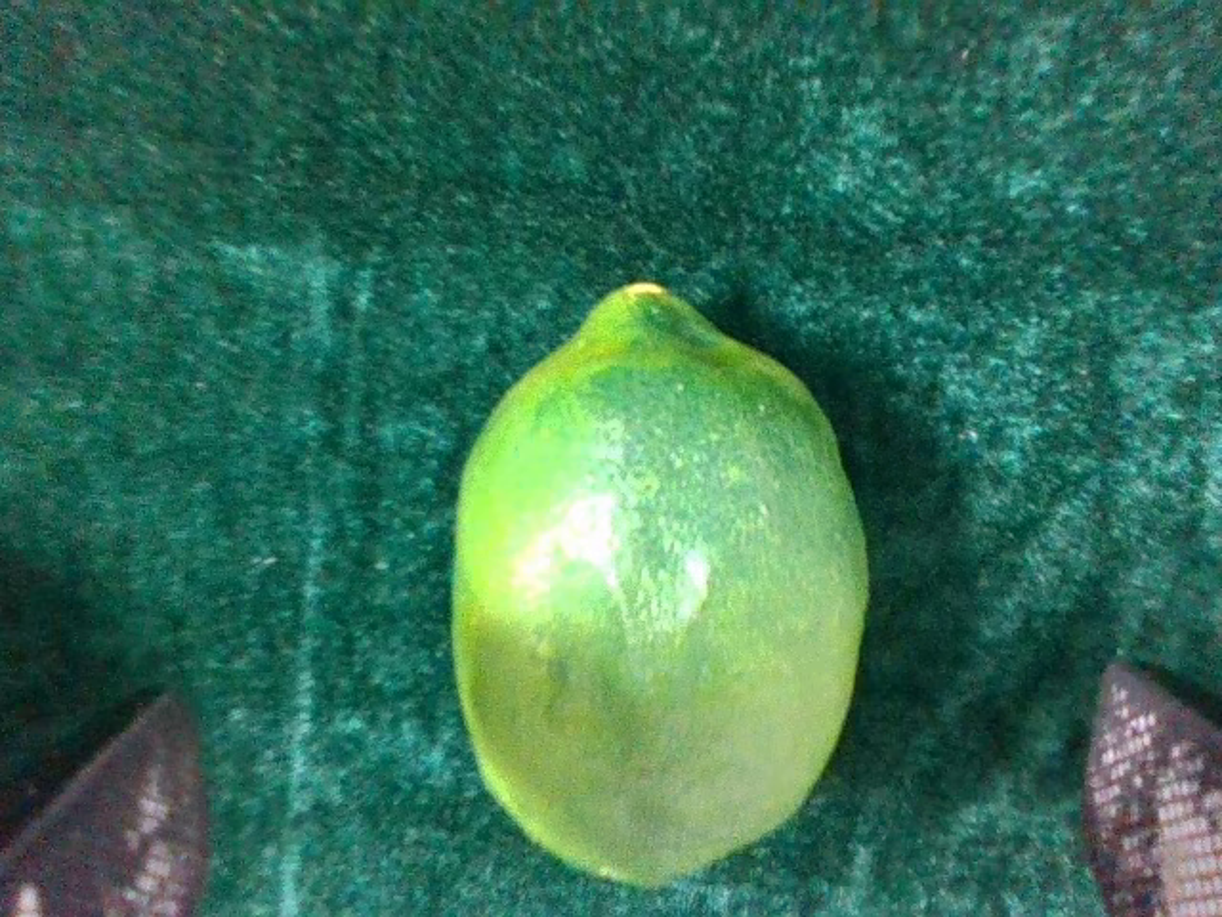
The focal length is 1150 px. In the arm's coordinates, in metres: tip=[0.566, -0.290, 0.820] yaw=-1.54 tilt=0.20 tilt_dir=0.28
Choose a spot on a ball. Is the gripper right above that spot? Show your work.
Ball: pixel (659, 591)
Where the gripper would land: (653, 662)
Error right in the image ≈ 0.000 m
Error up in the image ≈ 0.009 m
Image right, in the arm's axes = (cos(yaw), sin(yaw)) = (cos(-1.54), sin(-1.54)) = (0.031, -1.000)
Image up, in the arm's axes = (-sin(yaw), cos(yaw)) = (1.000, 0.031)
Move = error right × image right + error up × image up = 0.000 × (0.031, -1.000) + 0.009 × (1.000, 0.031) = (0.009, 0.000) m
New position = tip + move = (0.566, -0.290) + (0.009, 0.000) = (0.575, -0.290) m
Length of the move = √(0.009² + 0.000²) = 0.009 m
Lined up (within 0.02 m)? 0.009 < 0.02, so yes
